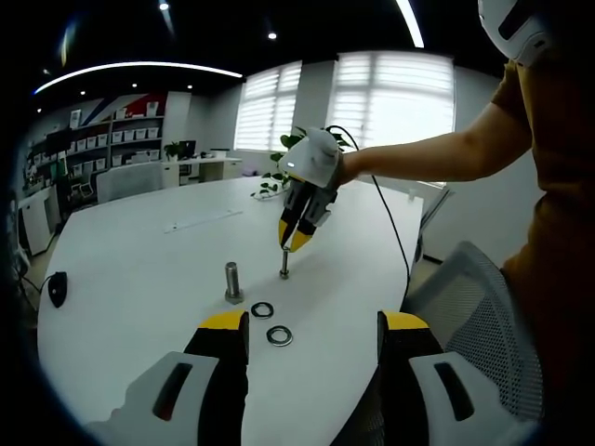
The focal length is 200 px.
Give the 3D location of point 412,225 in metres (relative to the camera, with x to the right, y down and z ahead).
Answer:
(0.508, -0.017, 0.834)

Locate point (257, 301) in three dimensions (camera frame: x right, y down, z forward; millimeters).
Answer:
(-77, 119, 300)

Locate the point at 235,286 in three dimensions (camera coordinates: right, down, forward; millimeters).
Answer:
(-106, 89, 279)

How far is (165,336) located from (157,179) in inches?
52.98

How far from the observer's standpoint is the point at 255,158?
353.7 cm

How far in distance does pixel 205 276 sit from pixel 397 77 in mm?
2820

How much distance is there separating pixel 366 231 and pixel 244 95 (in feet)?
14.340

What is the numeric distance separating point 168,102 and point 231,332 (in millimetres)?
5451

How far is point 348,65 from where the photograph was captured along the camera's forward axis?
2.059 meters

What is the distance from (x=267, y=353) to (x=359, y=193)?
1.358m

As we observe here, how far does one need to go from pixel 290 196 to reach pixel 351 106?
8.455 ft

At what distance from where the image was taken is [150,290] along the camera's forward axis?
0.829ft

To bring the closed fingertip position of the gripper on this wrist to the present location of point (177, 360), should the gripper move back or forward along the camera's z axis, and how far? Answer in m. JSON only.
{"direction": "back", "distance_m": 0.062}

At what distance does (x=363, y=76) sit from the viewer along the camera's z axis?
78.97 inches

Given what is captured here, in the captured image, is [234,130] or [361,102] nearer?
[361,102]

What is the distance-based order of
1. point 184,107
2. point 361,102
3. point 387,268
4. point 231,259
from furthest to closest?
point 184,107 > point 361,102 > point 387,268 > point 231,259

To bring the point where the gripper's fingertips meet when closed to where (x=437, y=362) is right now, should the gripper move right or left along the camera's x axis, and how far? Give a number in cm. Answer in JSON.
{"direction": "right", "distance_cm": 4.8}

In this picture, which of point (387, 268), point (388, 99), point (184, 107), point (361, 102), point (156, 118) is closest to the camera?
point (387, 268)

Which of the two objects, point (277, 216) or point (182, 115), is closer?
point (277, 216)

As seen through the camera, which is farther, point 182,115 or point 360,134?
point 182,115

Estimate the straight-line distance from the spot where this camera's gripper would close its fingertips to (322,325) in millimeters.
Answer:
180

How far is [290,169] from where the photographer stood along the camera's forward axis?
257mm

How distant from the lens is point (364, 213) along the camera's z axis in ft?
3.032

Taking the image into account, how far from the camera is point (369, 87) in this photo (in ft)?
6.602

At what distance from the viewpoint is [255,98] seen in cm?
332.3

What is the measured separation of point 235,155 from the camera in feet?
12.677

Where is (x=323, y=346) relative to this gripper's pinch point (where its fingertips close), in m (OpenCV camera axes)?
(0.021, 0.102, 0.119)
